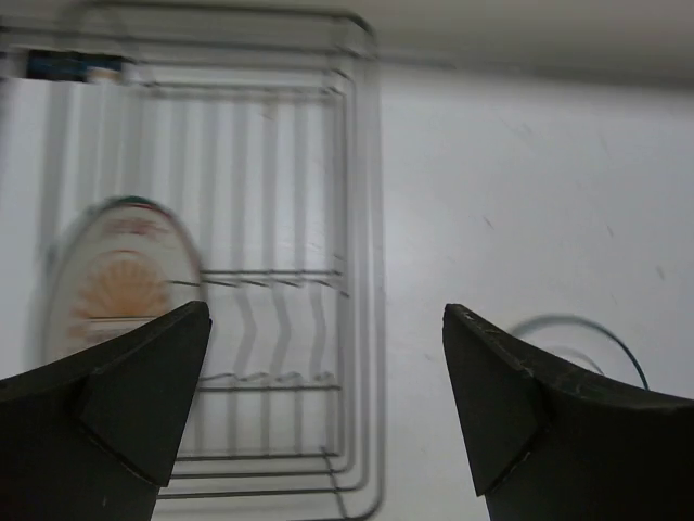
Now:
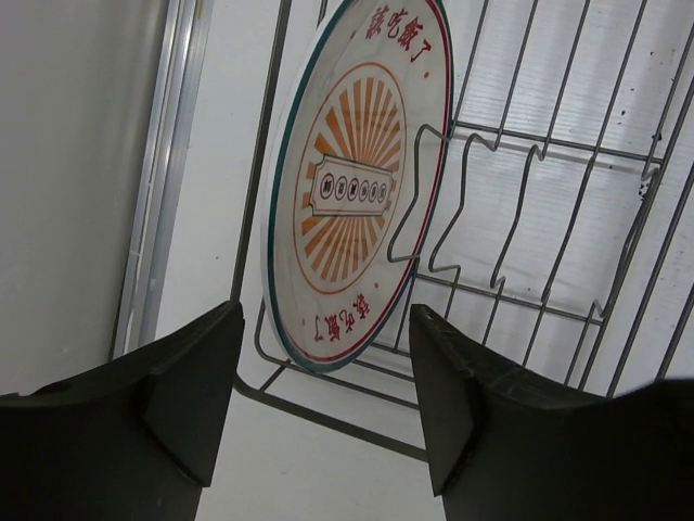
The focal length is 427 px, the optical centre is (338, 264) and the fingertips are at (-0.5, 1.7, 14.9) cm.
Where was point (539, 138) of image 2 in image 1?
[269, 271]
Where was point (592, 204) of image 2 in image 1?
[313, 308]
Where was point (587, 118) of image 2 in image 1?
[296, 253]
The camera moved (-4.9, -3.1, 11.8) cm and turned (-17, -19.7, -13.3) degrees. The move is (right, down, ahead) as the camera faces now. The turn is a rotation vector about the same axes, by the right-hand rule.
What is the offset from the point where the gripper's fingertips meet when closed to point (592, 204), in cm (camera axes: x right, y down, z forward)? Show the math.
In image 1: (313, 308)
Lens distortion: small
Without the rotation = (313, 308) rotated by (17, 19.7, 13.3) degrees = (469, 190)
Shift in x = 469 − 592 = -123 px
Pixels from centre = 469 − 338 = 131 px
Depth = (focal length × move right − pixels from centre × move ahead) / shift = (427 × (-4.9) − 131 × 11.8) / (-123) = (-2092.3 − 1545.8) / (-123) = -3638.1 / (-123) = 29.6 cm
Right of the camera ≈ 17.8 cm
Down from the camera ≈ -4.2 cm
Offset = (right, down, depth) − fingertips = (17.8, -4.2, 29.6) − (-0.5, 1.7, 14.9) = (18.3, -5.9, 14.7) cm
Is that point where the fingertips would close? no
